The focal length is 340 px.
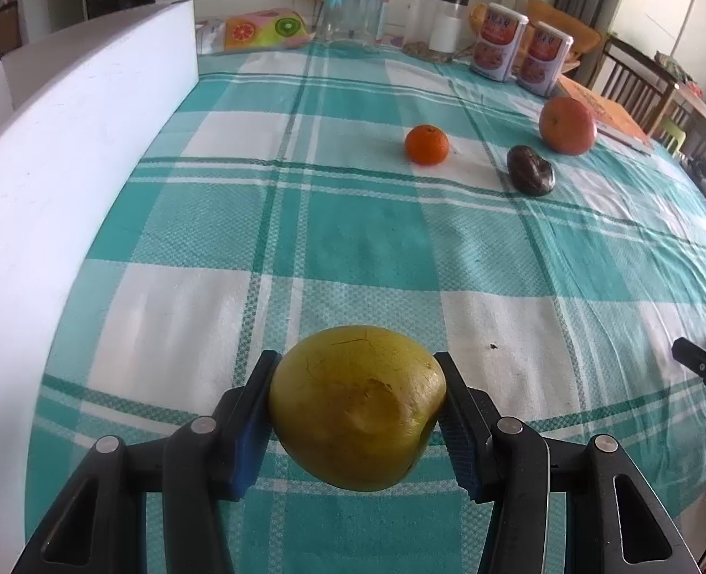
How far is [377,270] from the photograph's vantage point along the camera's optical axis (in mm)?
185

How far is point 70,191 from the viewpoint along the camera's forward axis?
0.456 ft

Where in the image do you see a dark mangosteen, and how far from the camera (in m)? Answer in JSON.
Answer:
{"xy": [530, 170], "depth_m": 0.233}

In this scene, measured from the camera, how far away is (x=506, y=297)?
18.7 centimetres

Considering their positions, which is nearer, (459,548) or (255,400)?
(255,400)

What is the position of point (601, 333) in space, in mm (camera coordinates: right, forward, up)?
(163, 180, -33)

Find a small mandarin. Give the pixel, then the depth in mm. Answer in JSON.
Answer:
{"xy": [426, 144], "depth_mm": 235}

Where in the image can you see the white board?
(43,193)

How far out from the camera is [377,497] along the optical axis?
0.397 ft

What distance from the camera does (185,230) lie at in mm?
183

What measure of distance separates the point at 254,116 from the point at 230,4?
2.702 m

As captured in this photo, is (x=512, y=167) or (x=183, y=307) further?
(x=512, y=167)

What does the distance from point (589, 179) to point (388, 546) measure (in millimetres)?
379

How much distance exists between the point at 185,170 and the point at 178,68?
0.128m

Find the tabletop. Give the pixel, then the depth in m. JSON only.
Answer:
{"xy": [359, 248], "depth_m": 0.192}

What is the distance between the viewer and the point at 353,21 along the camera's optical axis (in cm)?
36.8

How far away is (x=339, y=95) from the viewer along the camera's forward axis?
11.90 inches

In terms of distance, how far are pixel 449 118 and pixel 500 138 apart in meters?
0.057

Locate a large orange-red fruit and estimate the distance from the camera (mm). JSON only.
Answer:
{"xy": [567, 126], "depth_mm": 276}

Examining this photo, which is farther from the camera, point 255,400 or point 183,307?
point 183,307

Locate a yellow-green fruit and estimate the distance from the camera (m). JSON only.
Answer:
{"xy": [356, 406], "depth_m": 0.078}

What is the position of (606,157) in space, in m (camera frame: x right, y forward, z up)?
(0.342, 0.343, 0.170)

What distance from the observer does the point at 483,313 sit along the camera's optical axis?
0.178 meters
